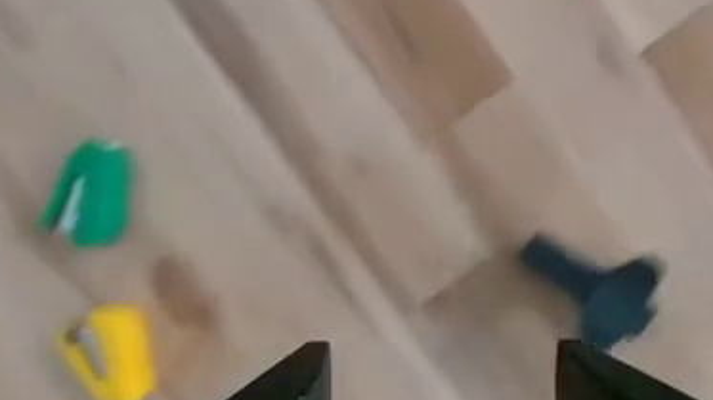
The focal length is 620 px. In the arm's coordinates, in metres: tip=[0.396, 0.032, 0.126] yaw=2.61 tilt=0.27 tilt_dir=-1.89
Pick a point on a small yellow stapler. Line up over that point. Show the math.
Small yellow stapler: pixel (113, 359)
Where the gripper would land: (440, 273)
Offset right in the image ≈ -0.123 m
Offset up in the image ≈ -0.032 m
Image right, in the arm's axes = (cos(yaw), sin(yaw)) = (cos(2.61), sin(2.61)) = (-0.862, 0.507)
Image up, in the arm's axes = (-sin(yaw), cos(yaw)) = (-0.507, -0.862)
Move = offset right × image right + offset up × image up = -0.123 × (-0.862, 0.507) + (-0.032) × (-0.507, -0.862) = (0.122, -0.035) m
Goal = tip + move = (0.396, 0.032) + (0.122, -0.035) = (0.518, -0.003) m
Length of the move = √(0.122² + (-0.035)²) = 0.127 m
Lined up before the move (within 0.02 m)? 0.127 ≥ 0.02, so no
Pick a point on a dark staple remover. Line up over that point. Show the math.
Dark staple remover: pixel (599, 287)
Where the gripper would land: (440, 273)
Offset right in the image ≈ 0.052 m
Offset up in the image ≈ 0.000 m
Image right, in the arm's axes = (cos(yaw), sin(yaw)) = (cos(2.61), sin(2.61)) = (-0.862, 0.507)
Image up, in the arm's axes = (-sin(yaw), cos(yaw)) = (-0.507, -0.862)
Move = offset right × image right + offset up × image up = 0.052 × (-0.862, 0.507) + 0.000 × (-0.507, -0.862) = (-0.045, 0.026) m
Goal = tip + move = (0.396, 0.032) + (-0.045, 0.026) = (0.351, 0.058) m
Length of the move = √((-0.045)² + 0.026²) = 0.052 m
Lined up before the move (within 0.02 m)? 0.052 ≥ 0.02, so no
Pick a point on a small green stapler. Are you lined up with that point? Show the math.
Small green stapler: pixel (89, 196)
Where the gripper would land: (440, 273)
Offset right in the image ≈ -0.128 m
Offset up in the image ≈ 0.029 m
Image right, in the arm's axes = (cos(yaw), sin(yaw)) = (cos(2.61), sin(2.61)) = (-0.862, 0.507)
Image up, in the arm's axes = (-sin(yaw), cos(yaw)) = (-0.507, -0.862)
Move = offset right × image right + offset up × image up = -0.128 × (-0.862, 0.507) + 0.029 × (-0.507, -0.862) = (0.096, -0.090) m
Goal = tip + move = (0.396, 0.032) + (0.096, -0.090) = (0.492, -0.058) m
Length of the move = √(0.096² + (-0.090)²) = 0.132 m
Lined up (within 0.02 m)? 0.132 ≥ 0.02, so no
